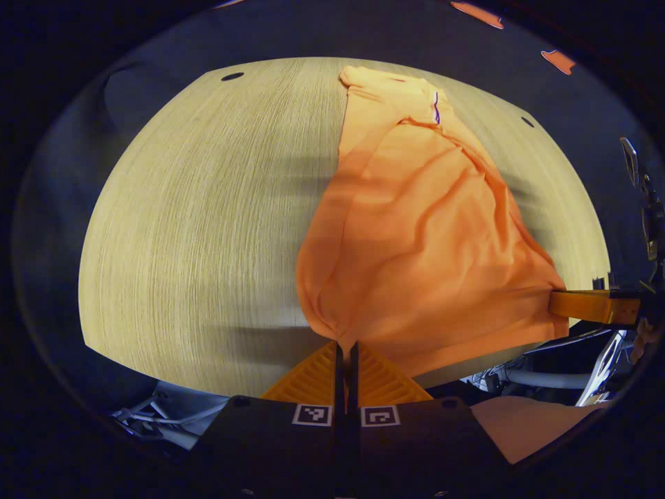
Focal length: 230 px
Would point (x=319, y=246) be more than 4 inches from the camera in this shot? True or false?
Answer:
True
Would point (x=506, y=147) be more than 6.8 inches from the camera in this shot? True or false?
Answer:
True
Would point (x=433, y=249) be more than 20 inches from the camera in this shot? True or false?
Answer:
False
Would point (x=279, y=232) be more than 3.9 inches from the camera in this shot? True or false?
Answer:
True
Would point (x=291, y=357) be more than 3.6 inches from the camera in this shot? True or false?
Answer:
True
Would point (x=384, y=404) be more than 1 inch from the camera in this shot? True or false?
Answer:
True
